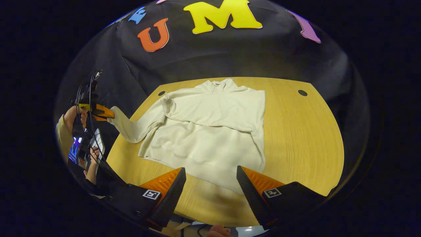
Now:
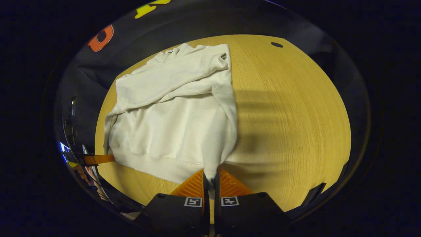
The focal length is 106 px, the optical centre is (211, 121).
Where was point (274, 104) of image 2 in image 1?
[288, 144]
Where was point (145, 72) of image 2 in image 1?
[195, 96]
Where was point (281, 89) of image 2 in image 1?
[295, 134]
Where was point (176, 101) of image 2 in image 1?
[223, 129]
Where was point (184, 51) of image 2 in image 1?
[230, 87]
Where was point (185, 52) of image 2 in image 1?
[231, 89]
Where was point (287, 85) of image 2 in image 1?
[300, 131]
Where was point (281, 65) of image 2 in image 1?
[300, 115]
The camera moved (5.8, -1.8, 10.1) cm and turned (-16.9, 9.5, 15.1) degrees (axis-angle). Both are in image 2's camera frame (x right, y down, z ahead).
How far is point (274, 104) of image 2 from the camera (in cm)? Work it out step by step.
In image 1: (288, 144)
Lens distortion: too large to triangulate
Estimated depth ≈ 19.3 cm
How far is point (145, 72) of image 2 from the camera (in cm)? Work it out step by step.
In image 1: (195, 96)
Lens distortion: too large to triangulate
Estimated depth ≈ 33.7 cm
